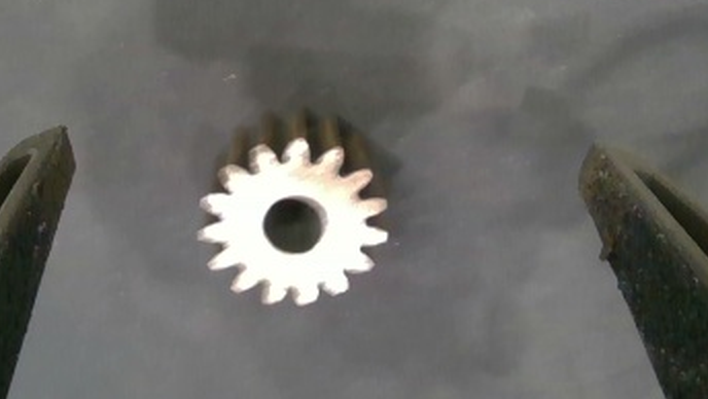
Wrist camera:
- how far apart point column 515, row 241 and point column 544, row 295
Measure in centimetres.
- 2 centimeters.
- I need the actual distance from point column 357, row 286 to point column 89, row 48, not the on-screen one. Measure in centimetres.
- 10 centimeters.
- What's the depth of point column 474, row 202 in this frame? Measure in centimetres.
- 18 centimeters.
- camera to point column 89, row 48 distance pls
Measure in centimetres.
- 15 centimeters.
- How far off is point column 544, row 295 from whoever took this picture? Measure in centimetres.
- 20 centimeters.
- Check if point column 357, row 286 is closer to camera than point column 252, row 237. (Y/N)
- N.
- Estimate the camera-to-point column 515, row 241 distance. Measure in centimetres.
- 19 centimeters.
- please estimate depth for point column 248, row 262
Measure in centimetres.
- 16 centimeters.
